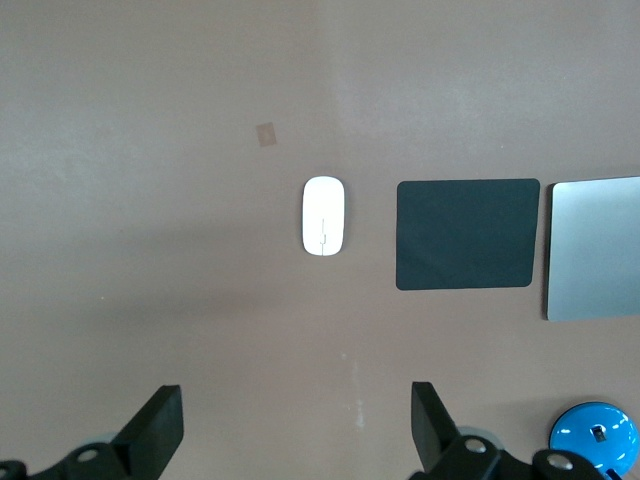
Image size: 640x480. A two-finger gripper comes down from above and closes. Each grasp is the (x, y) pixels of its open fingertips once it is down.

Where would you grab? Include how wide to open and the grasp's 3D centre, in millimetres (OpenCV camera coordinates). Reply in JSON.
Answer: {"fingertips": [[296, 214], [350, 215]], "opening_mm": 77, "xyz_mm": [1, -41, 555]}

